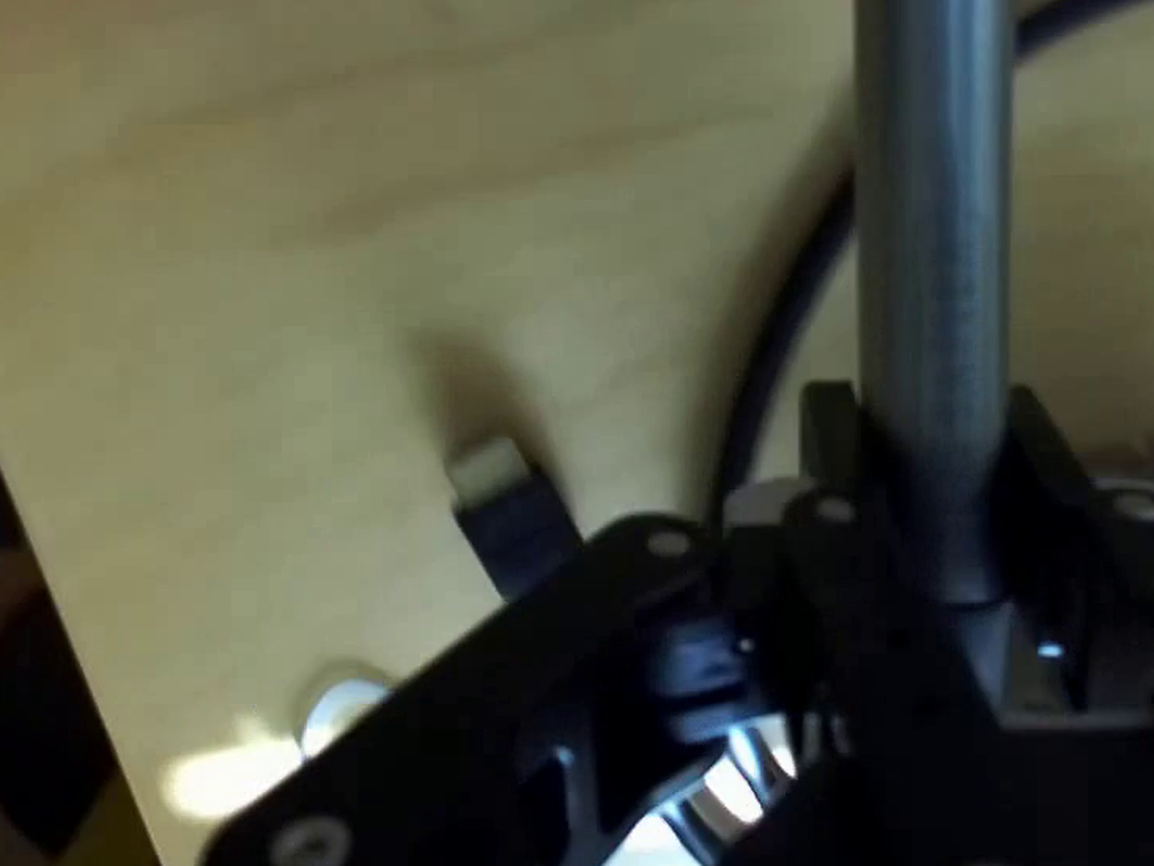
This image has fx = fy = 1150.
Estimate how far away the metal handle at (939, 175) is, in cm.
13.4
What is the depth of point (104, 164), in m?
0.205
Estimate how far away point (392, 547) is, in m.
0.233
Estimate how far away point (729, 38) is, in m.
0.211
